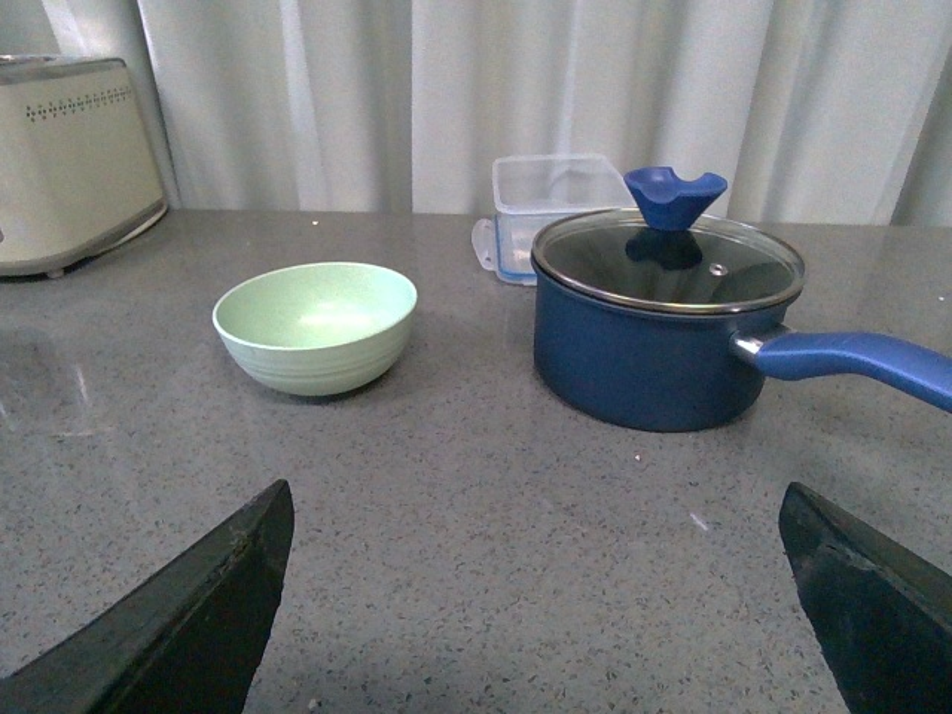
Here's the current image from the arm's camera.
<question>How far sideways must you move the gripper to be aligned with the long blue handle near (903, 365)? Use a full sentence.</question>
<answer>Measured sideways from the fingers, the position of the long blue handle near (903, 365) is 7.1 inches right.</answer>
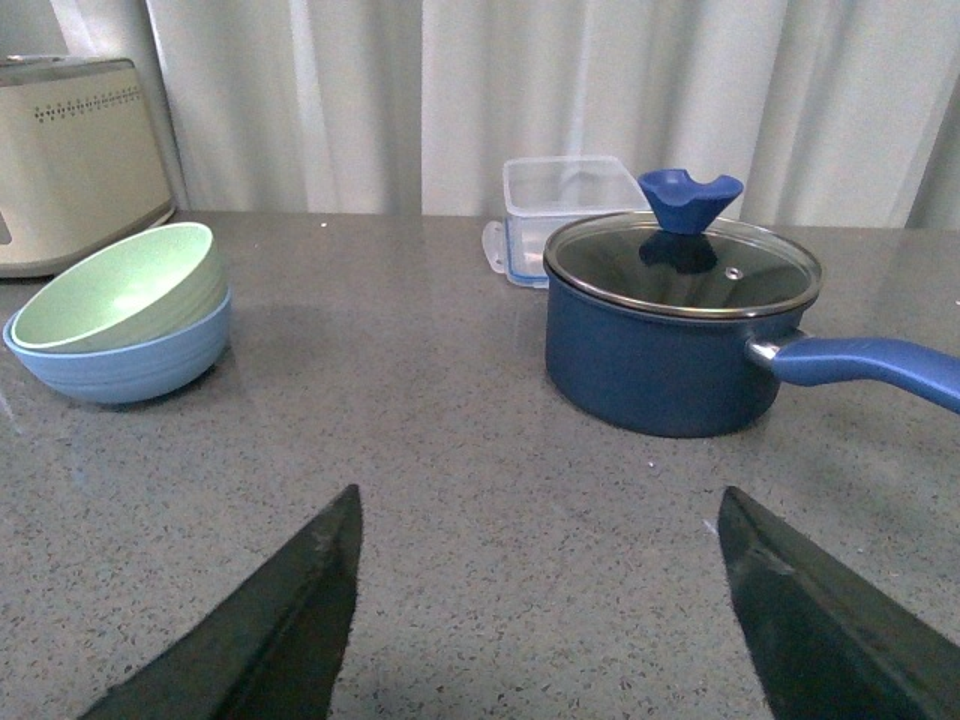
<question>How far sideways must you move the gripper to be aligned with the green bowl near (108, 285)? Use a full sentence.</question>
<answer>Measured sideways from the fingers, the position of the green bowl near (108, 285) is 11.2 inches left.</answer>
